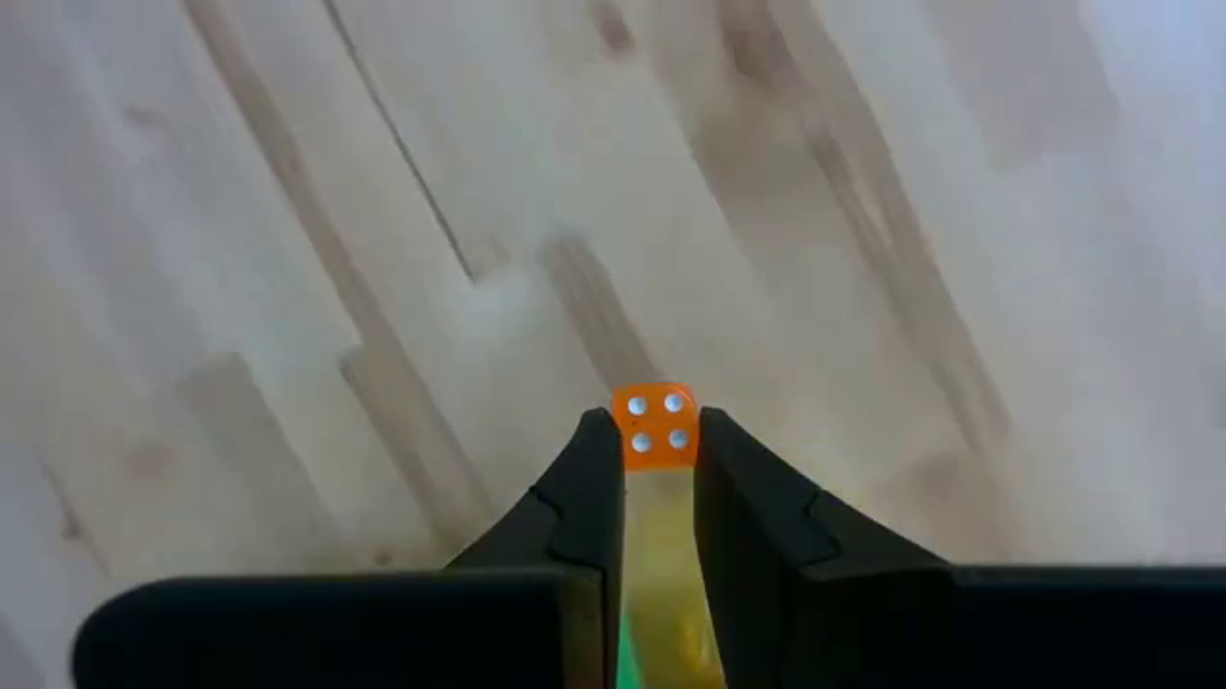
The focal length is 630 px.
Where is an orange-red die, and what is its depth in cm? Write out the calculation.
Location: (654, 410)
Endpoints: (655, 383), (655, 467)
Size in the image = 467 − 383 = 84 px
Real size ≈ 1.4 cm
Distance = focal length × real size / size in the image = 630 × 1.4 / 84 = 10.5 cm
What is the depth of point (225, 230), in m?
0.221
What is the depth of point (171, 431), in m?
0.228
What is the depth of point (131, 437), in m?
0.229
